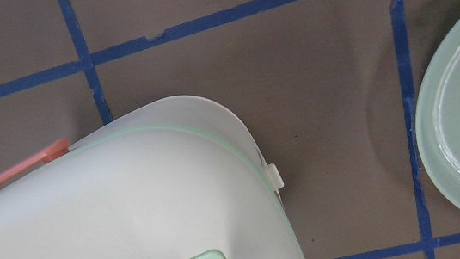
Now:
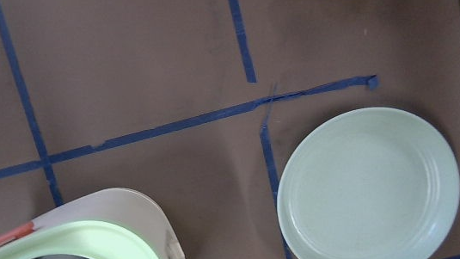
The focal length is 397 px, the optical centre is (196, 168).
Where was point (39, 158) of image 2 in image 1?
[77, 59]
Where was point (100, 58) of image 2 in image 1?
out of view
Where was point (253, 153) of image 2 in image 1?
[378, 40]
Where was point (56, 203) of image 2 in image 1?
[103, 118]
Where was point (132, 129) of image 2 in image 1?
[203, 10]
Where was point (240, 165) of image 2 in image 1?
[358, 59]
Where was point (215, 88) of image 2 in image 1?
out of view
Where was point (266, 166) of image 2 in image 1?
[396, 60]
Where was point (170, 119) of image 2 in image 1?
out of view
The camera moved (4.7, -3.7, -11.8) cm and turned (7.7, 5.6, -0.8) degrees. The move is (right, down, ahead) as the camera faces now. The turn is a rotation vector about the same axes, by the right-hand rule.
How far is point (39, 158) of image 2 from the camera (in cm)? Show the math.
Same point in image 1: (77, 59)
Lens distortion: small
With the camera's turn undone = (77, 59) rotated by (-7.7, -5.6, 0.8) degrees = (38, 110)
Shift in y = 110 − 158 = -48 px
Pixels from centre = 110 − 168 = -58 px
Depth = (focal length × move down − pixels from centre × move ahead) ÷ shift = (397 × (-3.7) − (-58) × (-11.8)) ÷ (-48) = (-1468.9 − 684.4) ÷ (-48) = -2153.3 ÷ (-48) = 44.9 cm
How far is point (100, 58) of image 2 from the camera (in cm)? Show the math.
Same point in image 1: out of view, so can't triangulate
Depth by eye ≈ 42.7 cm
